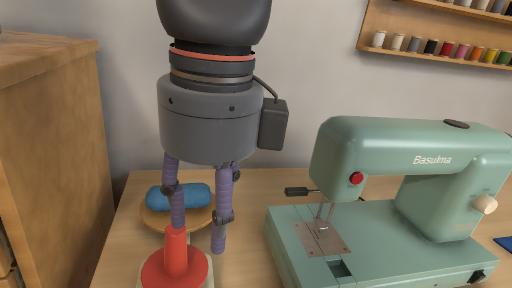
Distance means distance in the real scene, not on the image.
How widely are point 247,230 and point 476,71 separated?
0.933 meters

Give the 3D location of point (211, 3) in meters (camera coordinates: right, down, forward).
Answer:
(-0.026, -0.084, 0.152)

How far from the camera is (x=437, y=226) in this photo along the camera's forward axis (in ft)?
1.523

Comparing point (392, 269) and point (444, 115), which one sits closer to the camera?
point (392, 269)

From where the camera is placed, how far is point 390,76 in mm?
793

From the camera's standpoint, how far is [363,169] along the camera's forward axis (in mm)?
364

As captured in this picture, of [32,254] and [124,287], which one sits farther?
[124,287]

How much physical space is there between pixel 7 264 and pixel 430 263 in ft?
2.039

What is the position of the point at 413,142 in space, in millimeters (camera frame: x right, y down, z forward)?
(226, -2, 368)

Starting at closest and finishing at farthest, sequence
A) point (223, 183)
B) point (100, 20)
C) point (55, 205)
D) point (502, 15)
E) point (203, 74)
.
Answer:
point (203, 74)
point (223, 183)
point (55, 205)
point (100, 20)
point (502, 15)

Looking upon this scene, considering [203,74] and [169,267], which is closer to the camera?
[203,74]

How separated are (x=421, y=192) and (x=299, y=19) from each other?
488mm

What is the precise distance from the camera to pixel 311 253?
0.422 meters

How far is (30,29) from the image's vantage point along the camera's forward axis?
0.534m

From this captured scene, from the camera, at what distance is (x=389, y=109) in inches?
33.38

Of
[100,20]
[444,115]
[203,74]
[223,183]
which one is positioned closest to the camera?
[203,74]

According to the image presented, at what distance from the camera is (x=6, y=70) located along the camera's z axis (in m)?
0.265

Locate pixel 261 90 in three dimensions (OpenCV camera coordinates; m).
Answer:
(0.004, -0.041, 0.196)

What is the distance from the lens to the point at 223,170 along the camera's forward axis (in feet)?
0.657

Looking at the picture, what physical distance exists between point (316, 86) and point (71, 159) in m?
0.614

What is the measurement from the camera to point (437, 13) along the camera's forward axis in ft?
2.397

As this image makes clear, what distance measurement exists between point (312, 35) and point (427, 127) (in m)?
0.403

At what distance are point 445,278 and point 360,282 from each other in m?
0.180
